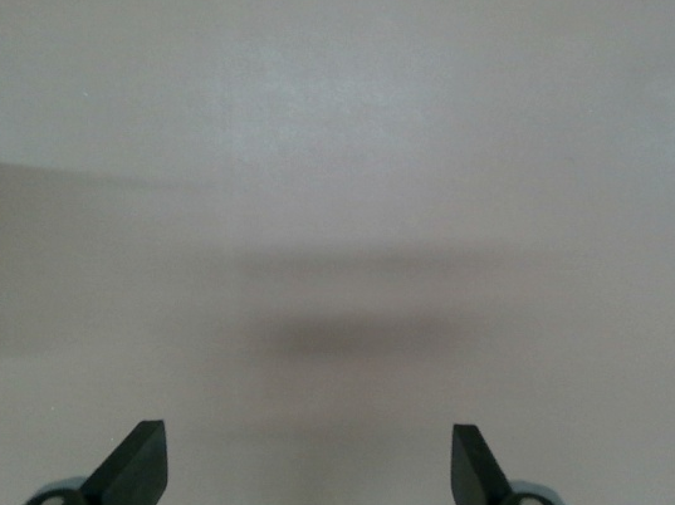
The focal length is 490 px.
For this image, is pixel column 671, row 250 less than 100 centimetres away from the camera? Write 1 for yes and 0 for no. 1
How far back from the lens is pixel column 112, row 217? Close to 54.0 centimetres.
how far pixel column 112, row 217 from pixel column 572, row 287 Looks like 52.7 centimetres.
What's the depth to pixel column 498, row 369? 57.2 centimetres.
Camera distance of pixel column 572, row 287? Around 55.6 centimetres.
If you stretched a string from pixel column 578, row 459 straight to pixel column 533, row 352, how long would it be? approx 15.7 centimetres
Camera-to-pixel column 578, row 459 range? The camera is 59.2 centimetres from pixel column 578, row 459.
